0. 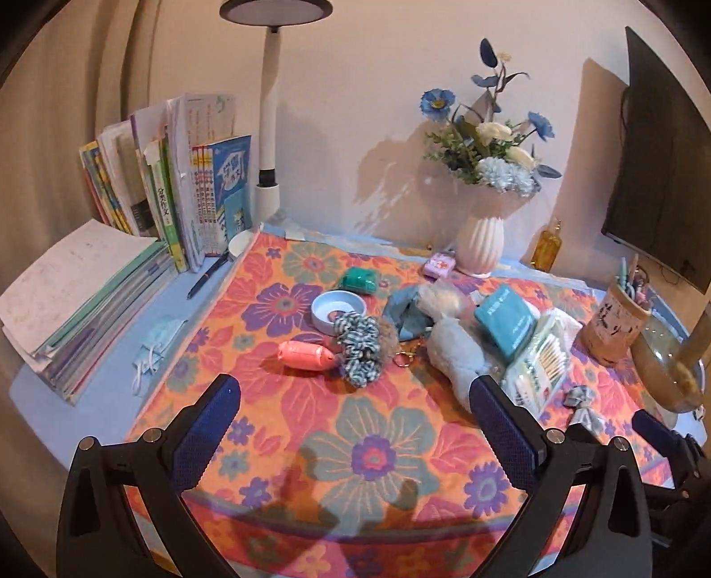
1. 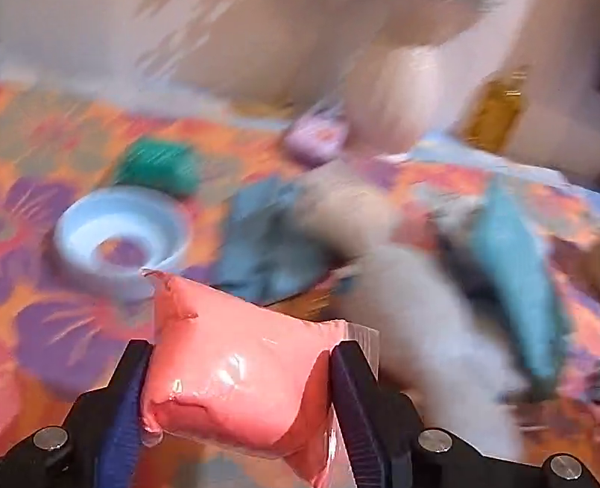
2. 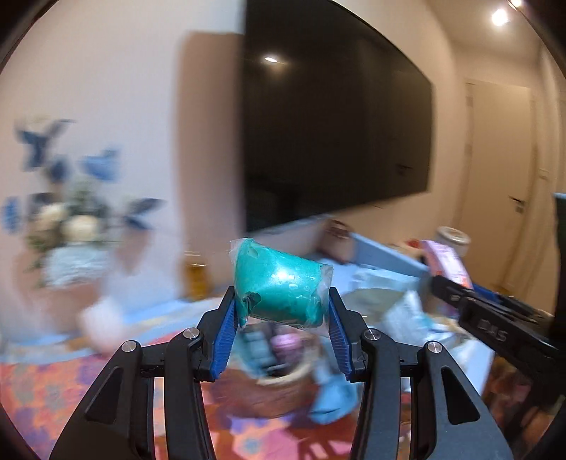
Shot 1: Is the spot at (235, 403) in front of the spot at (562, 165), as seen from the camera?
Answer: Yes.
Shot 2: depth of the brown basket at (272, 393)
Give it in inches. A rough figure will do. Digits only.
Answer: 7
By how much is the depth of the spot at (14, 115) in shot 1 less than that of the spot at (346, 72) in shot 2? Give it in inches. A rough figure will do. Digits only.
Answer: 4
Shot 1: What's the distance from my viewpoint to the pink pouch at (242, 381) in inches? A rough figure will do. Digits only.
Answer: 4
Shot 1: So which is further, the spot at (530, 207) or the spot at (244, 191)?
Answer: spot at (530, 207)
